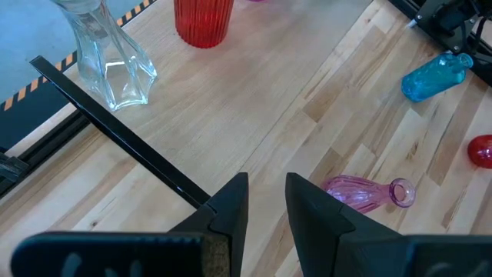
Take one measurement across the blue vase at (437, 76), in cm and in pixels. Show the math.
Physical span ~ 6.0 cm
Edges: (430, 61), (444, 90)
Span in the image = sqrt((444 - 430)**2 + (90 - 61)**2) = 32 px
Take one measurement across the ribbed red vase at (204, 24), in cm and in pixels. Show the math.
Physical span ~ 5.6 cm
Edges: (175, 24), (227, 24)
Span in the image = 227 - 175 = 52 px
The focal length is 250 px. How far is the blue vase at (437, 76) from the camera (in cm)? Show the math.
Distance = focal length * physical span / span in the image = 250 * 6.0 / 32 = 46.9 cm
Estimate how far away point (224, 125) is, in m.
0.265
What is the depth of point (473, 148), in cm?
49.9
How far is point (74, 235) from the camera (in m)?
0.035
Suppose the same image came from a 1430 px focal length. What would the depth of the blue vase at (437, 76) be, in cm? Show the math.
Distance = focal length * physical span / span in the image = 1430 * 6.0 / 32 = 268.1 cm
